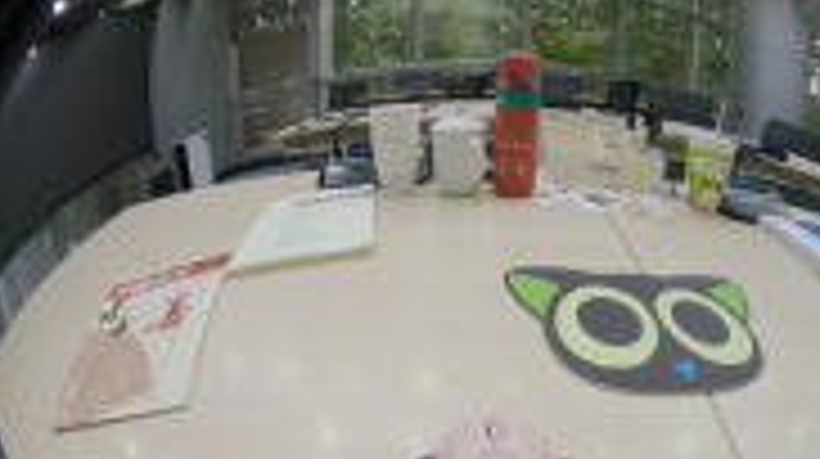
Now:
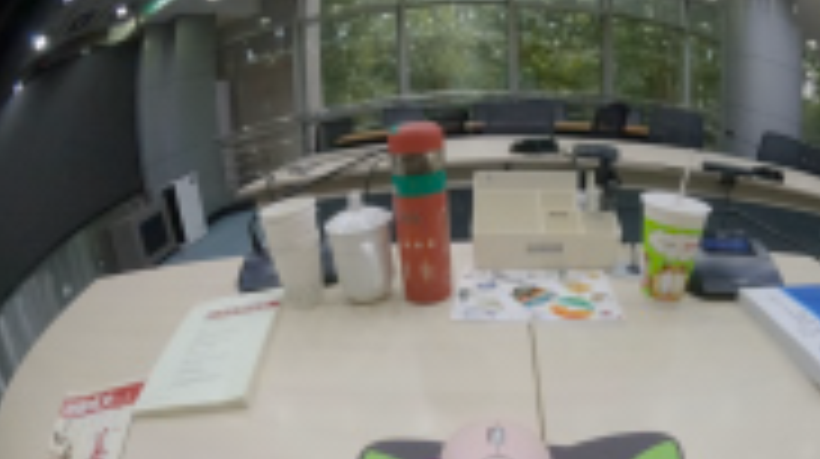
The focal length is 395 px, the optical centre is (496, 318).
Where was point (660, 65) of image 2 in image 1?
[668, 50]
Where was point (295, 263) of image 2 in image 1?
[398, 155]
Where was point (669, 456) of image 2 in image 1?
[736, 294]
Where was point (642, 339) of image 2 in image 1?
[693, 232]
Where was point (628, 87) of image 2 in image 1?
[635, 69]
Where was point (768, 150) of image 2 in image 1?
[772, 136]
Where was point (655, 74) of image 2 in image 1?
[663, 58]
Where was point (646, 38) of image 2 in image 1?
[655, 23]
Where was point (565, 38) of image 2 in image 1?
[574, 17]
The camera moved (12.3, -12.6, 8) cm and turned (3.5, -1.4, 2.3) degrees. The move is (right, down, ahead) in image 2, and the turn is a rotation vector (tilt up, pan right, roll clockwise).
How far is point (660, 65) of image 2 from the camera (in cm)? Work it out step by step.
Match in image 1: (668, 50)
Lens distortion: too large to triangulate
Depth ≈ 421.3 cm
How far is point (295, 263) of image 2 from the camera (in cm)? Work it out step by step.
Match in image 1: (398, 155)
Lens distortion: too large to triangulate
Depth ≈ 46.1 cm
